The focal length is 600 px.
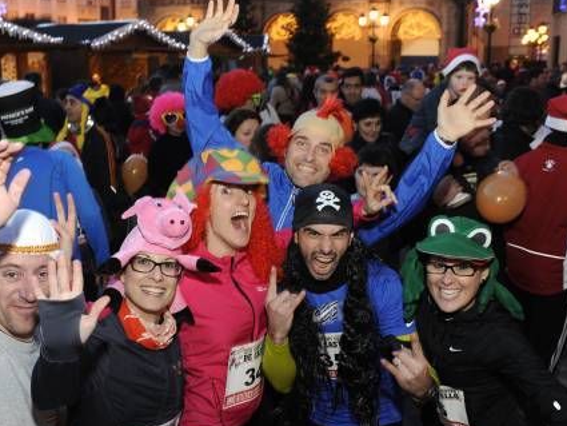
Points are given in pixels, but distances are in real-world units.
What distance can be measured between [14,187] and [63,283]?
33cm

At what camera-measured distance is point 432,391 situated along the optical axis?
263 cm

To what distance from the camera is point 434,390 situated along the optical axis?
2647 millimetres

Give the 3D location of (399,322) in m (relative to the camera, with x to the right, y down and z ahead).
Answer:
(0.52, 0.49, 2.71)

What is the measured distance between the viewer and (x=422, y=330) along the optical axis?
2.74 m

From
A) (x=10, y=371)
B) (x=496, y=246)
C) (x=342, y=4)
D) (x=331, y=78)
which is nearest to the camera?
(x=10, y=371)

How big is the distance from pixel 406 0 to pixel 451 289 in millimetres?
38431

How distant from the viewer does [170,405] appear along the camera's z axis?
7.56 feet

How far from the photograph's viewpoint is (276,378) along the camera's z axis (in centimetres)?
263

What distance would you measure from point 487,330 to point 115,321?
1.50 m

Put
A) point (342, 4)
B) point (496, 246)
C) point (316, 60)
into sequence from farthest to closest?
point (342, 4) > point (316, 60) > point (496, 246)

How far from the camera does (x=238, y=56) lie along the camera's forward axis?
20456 millimetres

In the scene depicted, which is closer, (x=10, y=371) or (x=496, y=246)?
(x=10, y=371)

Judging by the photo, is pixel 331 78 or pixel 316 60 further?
pixel 316 60

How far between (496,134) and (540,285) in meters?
2.09

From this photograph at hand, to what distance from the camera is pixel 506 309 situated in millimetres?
2652

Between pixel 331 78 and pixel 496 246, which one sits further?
pixel 331 78

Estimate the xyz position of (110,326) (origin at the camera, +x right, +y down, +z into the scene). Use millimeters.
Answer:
(-642, 420, 2212)

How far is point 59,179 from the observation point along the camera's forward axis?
10.7 feet

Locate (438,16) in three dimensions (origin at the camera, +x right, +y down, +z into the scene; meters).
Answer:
(9.53, -12.10, 37.53)

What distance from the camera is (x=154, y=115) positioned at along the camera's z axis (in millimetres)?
5664

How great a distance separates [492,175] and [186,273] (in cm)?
220

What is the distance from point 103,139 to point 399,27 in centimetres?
3670
